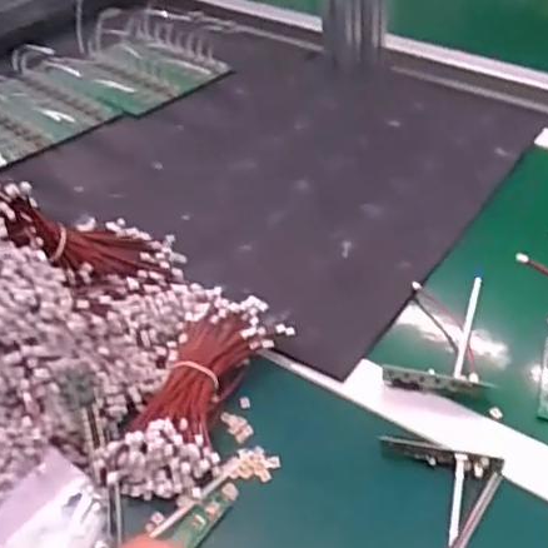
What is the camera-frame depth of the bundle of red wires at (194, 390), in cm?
53.1
